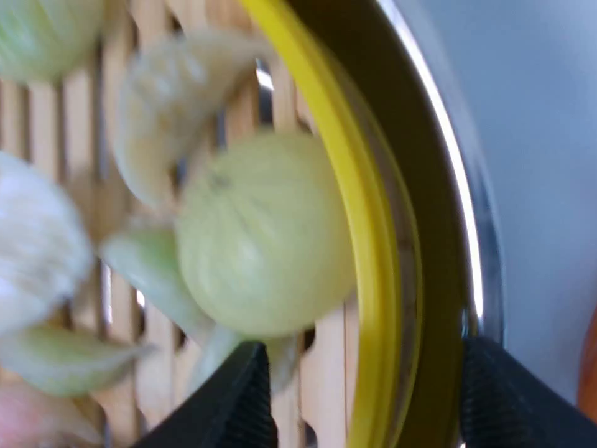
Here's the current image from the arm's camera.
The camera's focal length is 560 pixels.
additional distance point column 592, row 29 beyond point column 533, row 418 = 10.0 cm
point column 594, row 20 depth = 18.0 cm
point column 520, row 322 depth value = 18.7 cm
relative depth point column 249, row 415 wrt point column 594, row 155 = -7.6 cm
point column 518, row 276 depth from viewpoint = 18.7 cm
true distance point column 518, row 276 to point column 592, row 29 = 8.5 cm
